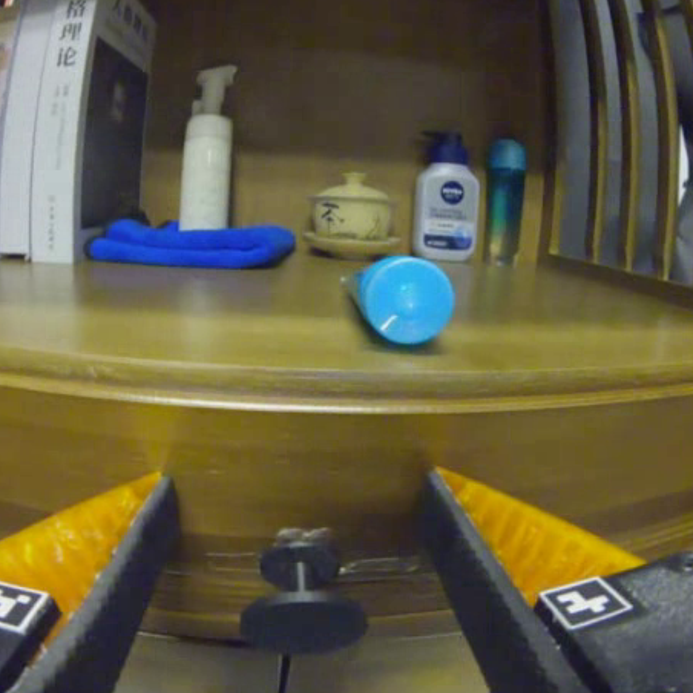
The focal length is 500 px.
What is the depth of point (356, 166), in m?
0.482
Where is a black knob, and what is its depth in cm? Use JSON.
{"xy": [299, 620], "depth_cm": 9.7}
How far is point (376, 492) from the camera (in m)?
0.139
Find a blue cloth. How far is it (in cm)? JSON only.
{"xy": [246, 247], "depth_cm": 35.2}
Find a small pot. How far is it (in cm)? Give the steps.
Location: (347, 209)
Edges: (312, 206), (391, 206)
Size in pixels = 391 - 312 = 79 px
True size ≈ 6.9 cm
Depth = focal length * true size / size in pixels = 500 * 6.9 / 79 = 43.7 cm
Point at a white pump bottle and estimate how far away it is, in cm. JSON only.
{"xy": [210, 132], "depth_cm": 42.2}
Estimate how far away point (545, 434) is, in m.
0.137
